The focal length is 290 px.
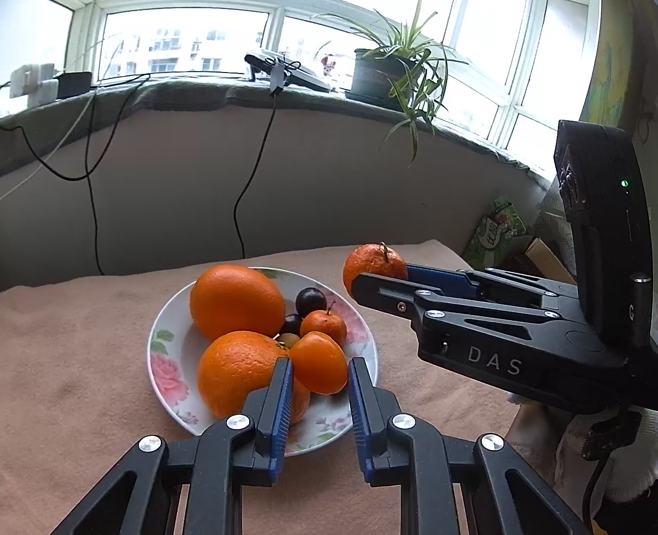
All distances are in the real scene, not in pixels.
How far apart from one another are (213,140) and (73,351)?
1.030ft

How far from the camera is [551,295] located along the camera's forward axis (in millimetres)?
126

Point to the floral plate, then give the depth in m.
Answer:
[161, 354], 0.184 m

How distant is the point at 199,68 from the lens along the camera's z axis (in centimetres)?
87.1

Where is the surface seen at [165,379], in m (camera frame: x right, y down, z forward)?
(-0.112, 0.075, 0.168)

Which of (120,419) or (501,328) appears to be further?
(120,419)

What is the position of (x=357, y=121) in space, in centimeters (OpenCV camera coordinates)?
(4.8, -24.3, 44.7)

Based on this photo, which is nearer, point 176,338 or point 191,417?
point 191,417

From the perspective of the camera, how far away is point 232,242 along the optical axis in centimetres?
46.4

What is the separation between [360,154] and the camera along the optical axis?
48.6 cm

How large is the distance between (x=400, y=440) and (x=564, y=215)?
1210 mm

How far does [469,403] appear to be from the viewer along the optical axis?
23.4cm

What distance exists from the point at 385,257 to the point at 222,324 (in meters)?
0.12

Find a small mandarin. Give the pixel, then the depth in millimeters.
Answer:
(318, 362), 114 millimeters

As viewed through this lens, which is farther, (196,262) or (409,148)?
(409,148)

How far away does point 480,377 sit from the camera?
0.09 m

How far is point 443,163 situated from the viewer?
0.59 meters

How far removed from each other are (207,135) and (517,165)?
809mm

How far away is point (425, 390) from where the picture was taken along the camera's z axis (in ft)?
0.79
